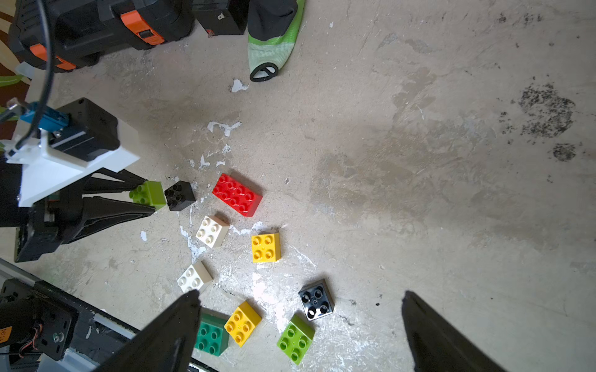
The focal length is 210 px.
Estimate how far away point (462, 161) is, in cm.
24.0
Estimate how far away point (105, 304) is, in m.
0.344
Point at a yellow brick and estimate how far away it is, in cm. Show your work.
Pixel: (241, 324)
Edges: (231, 315), (252, 331)
Size in the image = sqrt((252 - 231)^2 + (331 - 315)^2) = 26 px
Real size ≈ 3.2 cm
Distance from the camera = focal length * real size / size in the image = 210 * 3.2 / 26 = 25.8 cm
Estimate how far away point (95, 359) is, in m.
0.330
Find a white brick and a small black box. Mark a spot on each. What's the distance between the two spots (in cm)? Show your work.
White brick: pixel (214, 229), depth ≈ 28.7 cm
Small black box: pixel (222, 16), depth ≈ 31.2 cm
Gap across the image ≈ 29.1 cm
Depth gap = 31.2 - 28.7 = 2.5 cm
Distance = sqrt(gap across the image^2 + depth gap^2) = sqrt(29.1^2 + 2.5^2) = 29.2 cm
